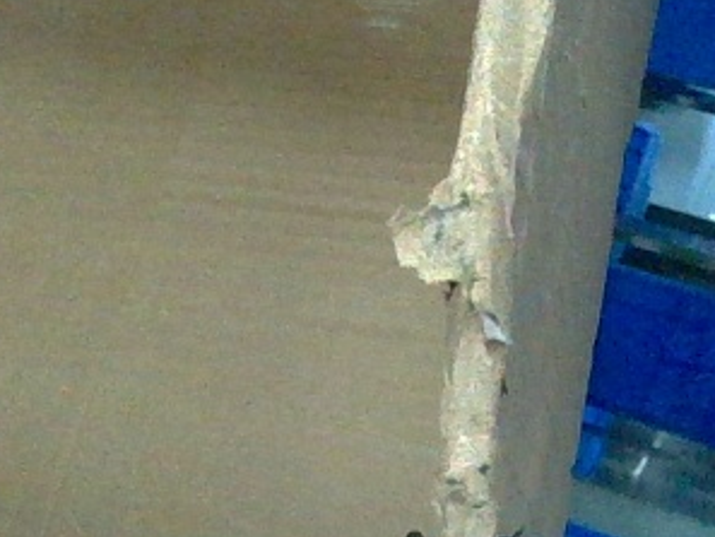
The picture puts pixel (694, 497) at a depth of 389 mm.
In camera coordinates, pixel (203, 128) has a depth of 359 mm.
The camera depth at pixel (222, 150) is 353 mm.
